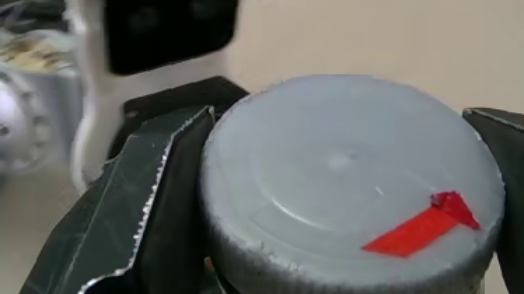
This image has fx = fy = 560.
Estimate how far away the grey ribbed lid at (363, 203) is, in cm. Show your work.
Physical span ≈ 4.2 cm
Edges: (203, 203), (503, 203)
Span in the image = 503 − 203 = 300 px
Depth = focal length × physical span / span in the image = 560 × 4.2 / 300 = 7.8 cm
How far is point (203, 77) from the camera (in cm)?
17.6
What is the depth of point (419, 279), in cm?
6.8
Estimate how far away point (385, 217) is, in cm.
7.5
